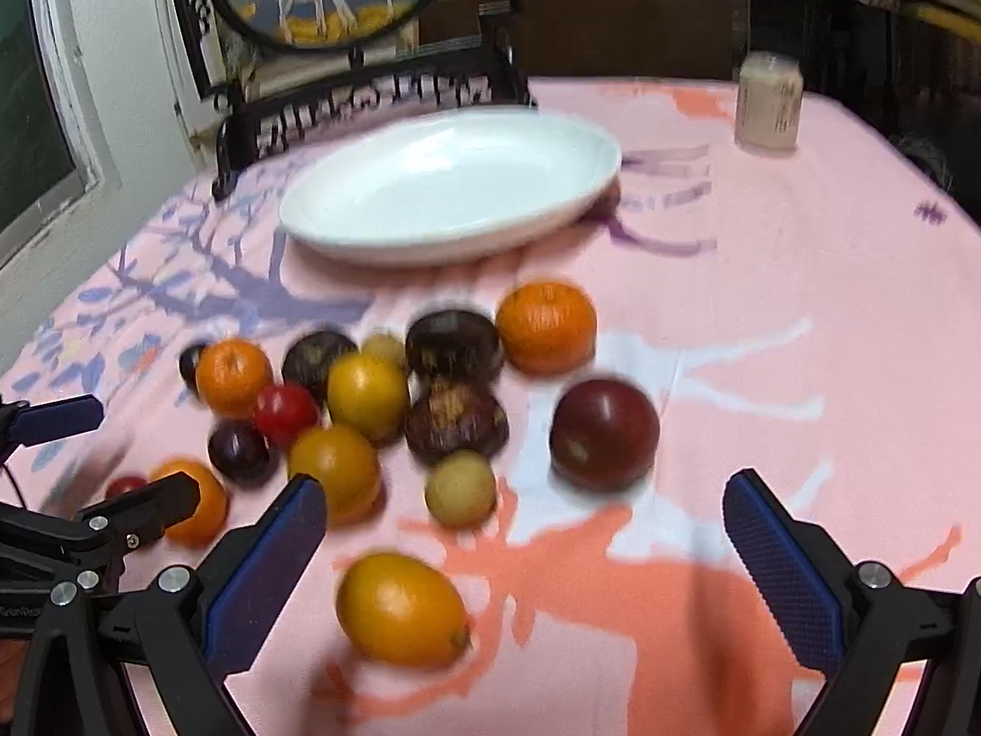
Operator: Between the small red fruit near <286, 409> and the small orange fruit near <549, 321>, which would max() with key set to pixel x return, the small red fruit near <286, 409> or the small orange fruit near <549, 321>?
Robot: The small orange fruit
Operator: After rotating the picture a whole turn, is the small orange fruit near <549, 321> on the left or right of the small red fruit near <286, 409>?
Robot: Right
